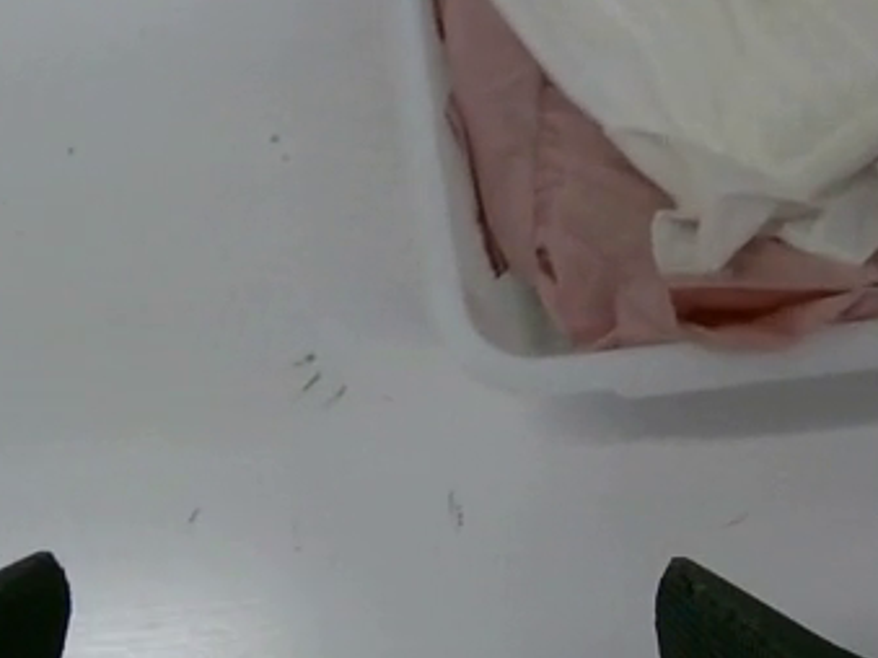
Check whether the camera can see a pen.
no
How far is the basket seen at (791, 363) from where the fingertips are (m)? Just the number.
0.248
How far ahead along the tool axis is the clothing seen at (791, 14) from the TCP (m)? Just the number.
0.306
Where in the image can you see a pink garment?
(584, 260)
